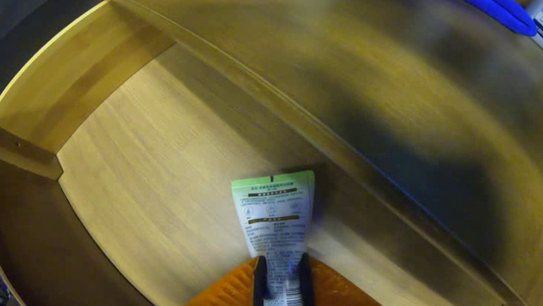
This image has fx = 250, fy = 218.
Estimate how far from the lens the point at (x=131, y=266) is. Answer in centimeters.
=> I'd estimate 14.8 cm.
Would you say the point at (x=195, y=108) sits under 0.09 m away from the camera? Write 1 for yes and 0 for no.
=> 0
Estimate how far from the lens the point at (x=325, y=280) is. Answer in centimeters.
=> Approximately 10.2 cm.
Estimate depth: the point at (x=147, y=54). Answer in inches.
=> About 8.1 in.
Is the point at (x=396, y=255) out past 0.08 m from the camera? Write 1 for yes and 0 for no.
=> 1
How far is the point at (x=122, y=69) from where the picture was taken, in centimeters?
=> Around 19.4 cm.
